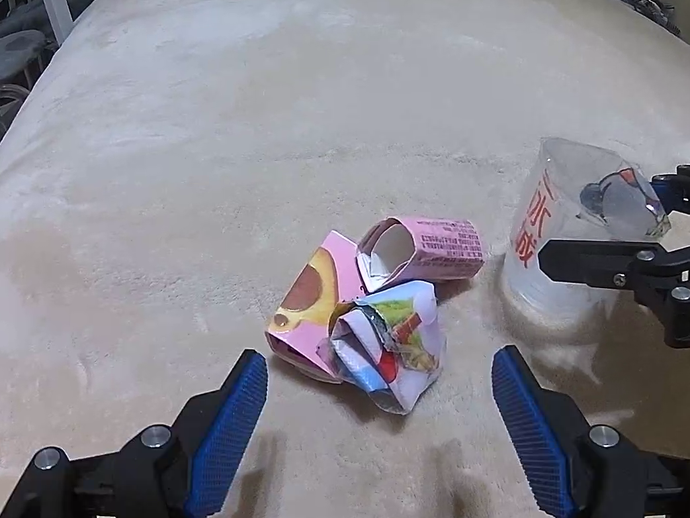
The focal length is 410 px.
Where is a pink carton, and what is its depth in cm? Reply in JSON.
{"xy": [399, 250], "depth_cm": 17.2}
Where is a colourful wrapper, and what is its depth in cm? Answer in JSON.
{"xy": [388, 342], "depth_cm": 14.9}
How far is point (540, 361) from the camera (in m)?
0.20
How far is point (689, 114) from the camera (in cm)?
42.8
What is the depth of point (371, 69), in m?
0.36
